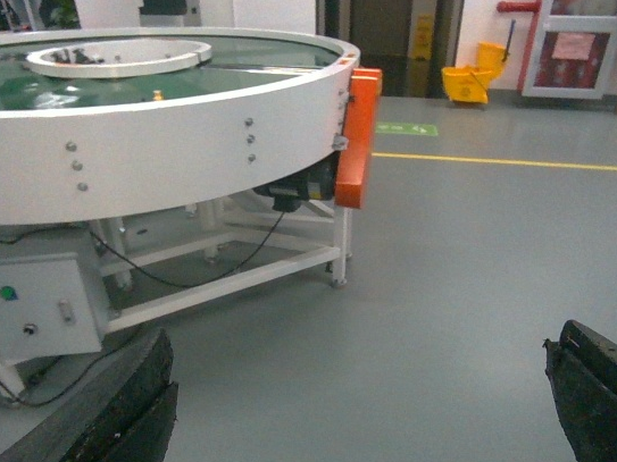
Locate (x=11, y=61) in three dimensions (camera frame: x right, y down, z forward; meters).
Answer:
(-1.042, -0.597, 1.664)

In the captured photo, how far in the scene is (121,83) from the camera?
1.37 metres

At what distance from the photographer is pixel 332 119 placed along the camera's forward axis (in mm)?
1351

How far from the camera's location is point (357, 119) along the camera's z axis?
1419mm

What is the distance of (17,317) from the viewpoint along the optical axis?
3.919ft

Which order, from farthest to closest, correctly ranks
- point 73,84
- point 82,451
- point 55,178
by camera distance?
point 73,84 > point 55,178 > point 82,451

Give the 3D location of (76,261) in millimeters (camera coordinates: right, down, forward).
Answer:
(-576, 77, 1161)

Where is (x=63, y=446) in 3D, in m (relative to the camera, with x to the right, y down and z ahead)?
(-0.036, 0.032, 0.067)

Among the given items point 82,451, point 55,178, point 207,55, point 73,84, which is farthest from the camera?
point 207,55

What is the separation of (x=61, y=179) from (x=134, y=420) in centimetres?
103.0

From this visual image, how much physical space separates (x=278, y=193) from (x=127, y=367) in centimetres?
143.8

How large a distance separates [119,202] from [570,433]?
1.05 meters

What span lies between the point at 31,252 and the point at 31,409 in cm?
50.4

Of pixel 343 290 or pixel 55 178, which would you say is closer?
pixel 55 178

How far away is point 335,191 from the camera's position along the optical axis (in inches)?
56.28

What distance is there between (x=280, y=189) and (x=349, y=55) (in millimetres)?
526

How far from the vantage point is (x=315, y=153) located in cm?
132.4

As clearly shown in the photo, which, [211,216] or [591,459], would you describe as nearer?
[591,459]

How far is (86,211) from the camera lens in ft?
3.35

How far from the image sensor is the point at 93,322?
49.60 inches

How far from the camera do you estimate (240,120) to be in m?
1.09

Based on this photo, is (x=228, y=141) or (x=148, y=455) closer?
(x=148, y=455)

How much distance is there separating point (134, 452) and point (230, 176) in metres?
1.07
